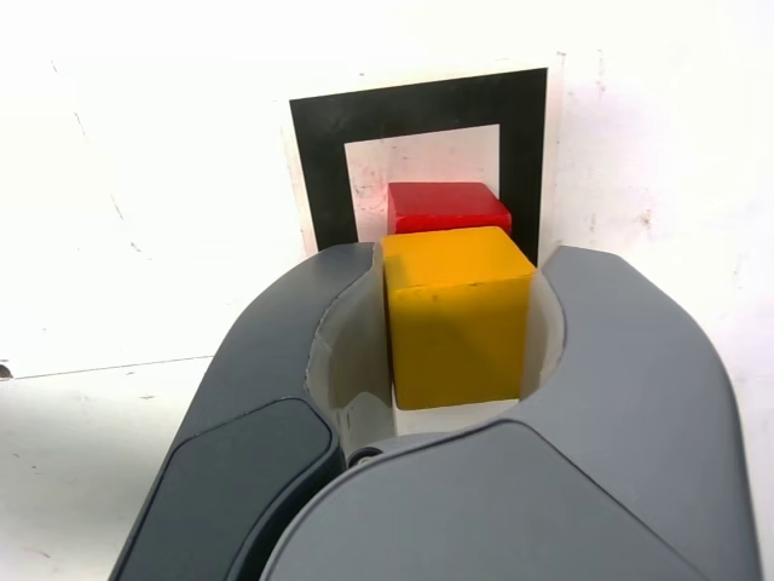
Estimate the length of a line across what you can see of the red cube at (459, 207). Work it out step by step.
True span ≈ 4.2 cm
Edge pixels: (388, 207), (504, 207)
Apparent span = 504 − 388 = 116 px
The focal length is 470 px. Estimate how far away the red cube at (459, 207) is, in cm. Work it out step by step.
Distance from the camera = focal length × true span / apparent span = 470 × 4.2 / 116 = 17.0 cm
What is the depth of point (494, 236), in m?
0.146
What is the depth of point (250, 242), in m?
0.203
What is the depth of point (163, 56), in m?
0.166
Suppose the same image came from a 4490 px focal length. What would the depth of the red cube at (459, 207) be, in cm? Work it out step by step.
Distance from the camera = focal length × true span / apparent span = 4490 × 4.2 / 116 = 162.6 cm
